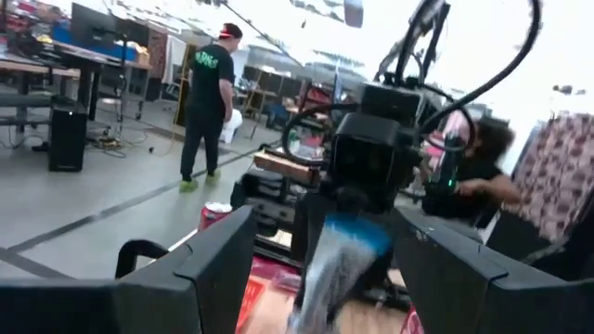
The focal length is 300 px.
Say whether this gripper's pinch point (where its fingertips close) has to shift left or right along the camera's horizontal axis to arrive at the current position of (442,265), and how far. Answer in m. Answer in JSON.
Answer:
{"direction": "right", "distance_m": 0.025}

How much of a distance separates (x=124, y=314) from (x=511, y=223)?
12.911ft

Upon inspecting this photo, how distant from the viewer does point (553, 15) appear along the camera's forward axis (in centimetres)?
342.5

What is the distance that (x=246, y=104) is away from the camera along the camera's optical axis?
5705 mm

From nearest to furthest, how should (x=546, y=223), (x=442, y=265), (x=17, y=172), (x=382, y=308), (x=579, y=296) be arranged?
1. (x=579, y=296)
2. (x=442, y=265)
3. (x=382, y=308)
4. (x=17, y=172)
5. (x=546, y=223)

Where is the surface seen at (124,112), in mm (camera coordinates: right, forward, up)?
(-3041, 5217, 992)

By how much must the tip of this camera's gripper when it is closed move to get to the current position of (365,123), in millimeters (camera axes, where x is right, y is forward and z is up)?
(40, 116, 53)

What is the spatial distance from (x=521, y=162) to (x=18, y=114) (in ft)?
17.988

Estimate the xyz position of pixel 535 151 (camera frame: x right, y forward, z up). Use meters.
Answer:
(2.549, 3.209, 0.192)

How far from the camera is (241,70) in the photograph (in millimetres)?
5524

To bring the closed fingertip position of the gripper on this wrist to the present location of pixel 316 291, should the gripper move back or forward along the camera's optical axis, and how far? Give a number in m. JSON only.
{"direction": "forward", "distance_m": 0.049}

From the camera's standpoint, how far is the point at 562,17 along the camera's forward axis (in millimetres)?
3397

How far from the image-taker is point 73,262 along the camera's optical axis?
1.734 m

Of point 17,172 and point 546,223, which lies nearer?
point 17,172

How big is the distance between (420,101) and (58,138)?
3.398 meters

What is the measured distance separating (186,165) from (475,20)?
377.8 centimetres

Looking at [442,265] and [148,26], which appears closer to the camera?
[442,265]

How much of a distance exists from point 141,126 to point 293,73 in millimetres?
2749

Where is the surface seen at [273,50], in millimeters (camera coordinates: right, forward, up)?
(-454, 5331, 2113)

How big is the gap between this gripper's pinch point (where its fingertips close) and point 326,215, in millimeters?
102

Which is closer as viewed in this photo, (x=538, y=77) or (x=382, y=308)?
(x=382, y=308)

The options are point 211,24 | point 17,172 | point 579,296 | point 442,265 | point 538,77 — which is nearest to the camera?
point 579,296

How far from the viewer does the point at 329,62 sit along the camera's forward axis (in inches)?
205.29

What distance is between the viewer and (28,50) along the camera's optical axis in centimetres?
322.9

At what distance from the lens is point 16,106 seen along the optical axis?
2.887 metres

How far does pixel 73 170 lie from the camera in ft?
9.395

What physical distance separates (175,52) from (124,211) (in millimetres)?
3959
